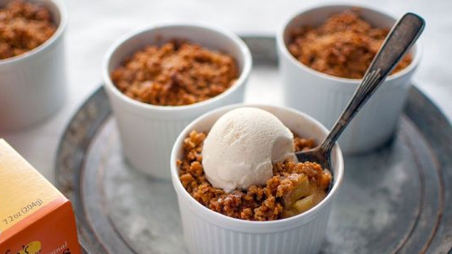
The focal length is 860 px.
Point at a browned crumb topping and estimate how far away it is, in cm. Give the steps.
Pixel: (257, 198)
Edge pixels: (180, 178), (326, 193)
Size in the image = sqrt((326 - 180)^2 + (193 - 178)^2) = 147 px
Real size: about 7.8 cm
Depth = focal length * real size / size in the image = 860 * 7.8 / 147 = 45.6 cm
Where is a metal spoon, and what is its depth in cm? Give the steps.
Pixel: (369, 83)
Edge pixels: (314, 160), (418, 16)
Size in the image = sqrt((418 - 314)^2 + (160 - 16)^2) = 178 px
Real size: about 10.0 cm
Depth = focal length * real size / size in the image = 860 * 10.0 / 178 = 48.3 cm
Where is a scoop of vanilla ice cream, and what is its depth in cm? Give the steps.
Pixel: (245, 148)
Edge pixels: (205, 173), (284, 125)
Size in the image = sqrt((284 - 205)^2 + (173 - 125)^2) = 92 px
Real size: about 5.0 cm
Depth = focal length * real size / size in the image = 860 * 5.0 / 92 = 46.7 cm
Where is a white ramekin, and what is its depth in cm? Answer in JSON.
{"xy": [255, 238], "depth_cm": 45.7}
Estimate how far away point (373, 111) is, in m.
0.55
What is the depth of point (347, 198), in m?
0.54
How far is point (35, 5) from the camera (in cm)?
61.0
